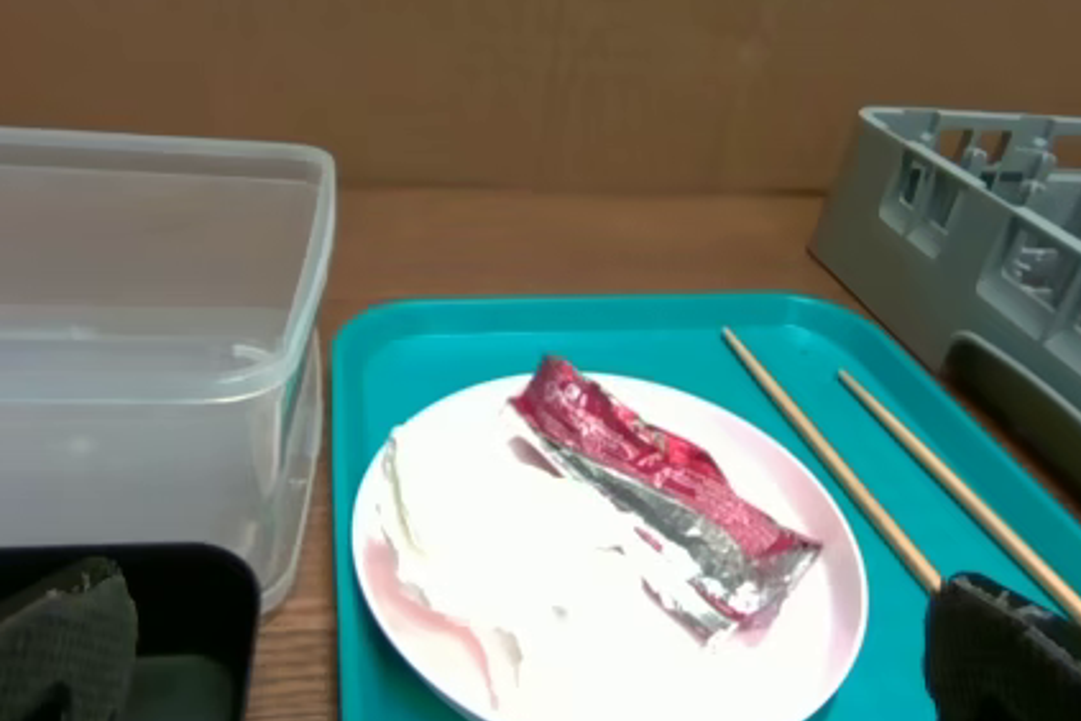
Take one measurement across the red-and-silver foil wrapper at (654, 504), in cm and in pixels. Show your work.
Actual size ~ 12.7 cm
Opposite edges: (518, 395), (777, 604)
Size in the image = sqrt((777 - 518)**2 + (604 - 395)**2) = 333 px
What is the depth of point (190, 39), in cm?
52.9
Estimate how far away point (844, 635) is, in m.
0.281
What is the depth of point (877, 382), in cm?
44.5
